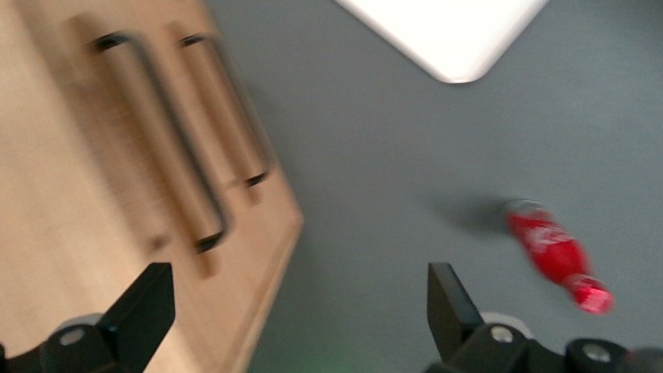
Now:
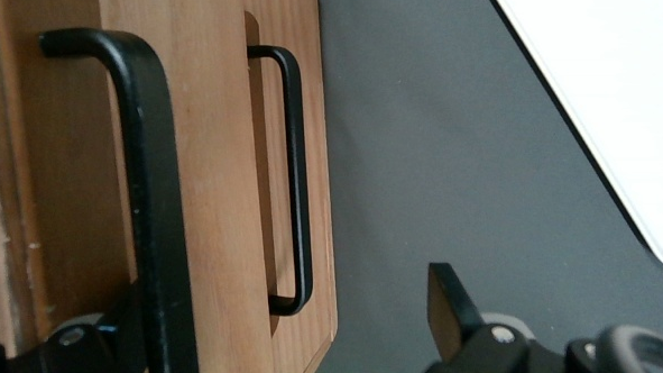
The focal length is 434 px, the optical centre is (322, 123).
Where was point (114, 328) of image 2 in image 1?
on the gripper
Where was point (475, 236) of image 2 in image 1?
[350, 116]
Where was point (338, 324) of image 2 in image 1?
[295, 214]
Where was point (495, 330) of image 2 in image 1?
on the gripper
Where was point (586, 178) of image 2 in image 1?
[392, 56]
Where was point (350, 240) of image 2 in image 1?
[281, 155]
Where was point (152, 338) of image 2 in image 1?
on the gripper
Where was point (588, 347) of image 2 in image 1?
on the gripper
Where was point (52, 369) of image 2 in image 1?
on the gripper
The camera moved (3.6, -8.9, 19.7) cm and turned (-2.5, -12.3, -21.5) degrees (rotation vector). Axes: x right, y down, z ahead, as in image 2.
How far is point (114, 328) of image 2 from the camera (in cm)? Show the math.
Same point in image 1: it moves with the camera, so can't triangulate
Depth by eye: about 10.6 cm
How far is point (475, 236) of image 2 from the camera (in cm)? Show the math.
Same point in image 1: (350, 116)
Lens distortion: small
Corrected for the turn = (350, 116) rotated by (2.5, 12.3, 21.5) degrees = (448, 126)
Shift in y = 126 - 236 = -110 px
Pixels from centre = 126 - 123 = 3 px
Depth = (focal length * move down - pixels from centre * move ahead) / shift = (434 * (-8.9) - 3 * 19.7) / (-110) = (-3862.6 - 59.1) / (-110) = -3921.7 / (-110) = 35.7 cm
